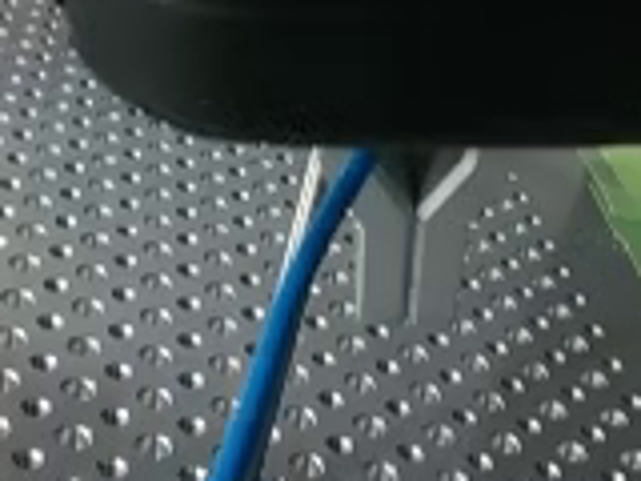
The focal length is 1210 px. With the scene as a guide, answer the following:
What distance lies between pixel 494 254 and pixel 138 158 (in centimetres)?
13.7

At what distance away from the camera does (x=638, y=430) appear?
36.7cm

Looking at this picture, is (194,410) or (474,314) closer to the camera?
(194,410)

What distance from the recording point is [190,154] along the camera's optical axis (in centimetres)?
46.4

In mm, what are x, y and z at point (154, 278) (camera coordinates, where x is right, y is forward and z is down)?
(-52, 380, 12)

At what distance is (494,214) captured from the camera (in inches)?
18.98

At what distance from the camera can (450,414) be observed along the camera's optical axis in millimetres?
352

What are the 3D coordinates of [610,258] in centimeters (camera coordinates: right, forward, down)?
(11.3, 47.2, 0.7)

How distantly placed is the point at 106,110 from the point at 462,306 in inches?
6.62

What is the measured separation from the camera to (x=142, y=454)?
0.303m

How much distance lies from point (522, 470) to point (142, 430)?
10.5 cm

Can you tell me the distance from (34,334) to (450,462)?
0.120 meters

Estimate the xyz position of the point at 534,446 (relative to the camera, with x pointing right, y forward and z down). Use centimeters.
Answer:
(6.1, 34.6, 5.9)

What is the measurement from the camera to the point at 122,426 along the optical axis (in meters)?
0.311

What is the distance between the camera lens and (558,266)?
1.489 ft

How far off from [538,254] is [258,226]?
0.110 m

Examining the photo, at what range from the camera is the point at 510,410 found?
0.360m

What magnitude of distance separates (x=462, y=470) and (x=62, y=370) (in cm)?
11.1

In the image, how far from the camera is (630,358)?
15.93 inches

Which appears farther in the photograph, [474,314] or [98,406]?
[474,314]
